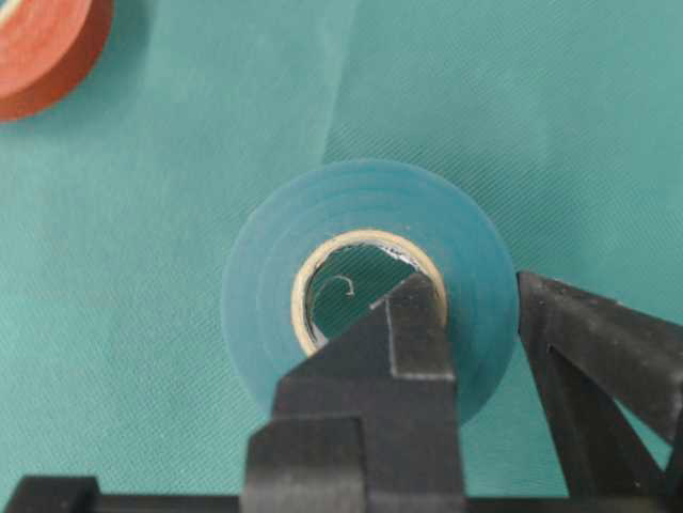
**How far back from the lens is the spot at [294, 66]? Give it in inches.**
8.3 in

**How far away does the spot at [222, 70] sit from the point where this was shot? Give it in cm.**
20.9 cm

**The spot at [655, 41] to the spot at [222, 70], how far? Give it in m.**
0.135 m

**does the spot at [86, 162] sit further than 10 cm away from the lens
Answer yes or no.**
yes

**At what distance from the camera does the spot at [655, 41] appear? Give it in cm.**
21.6 cm

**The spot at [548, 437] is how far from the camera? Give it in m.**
0.206 m

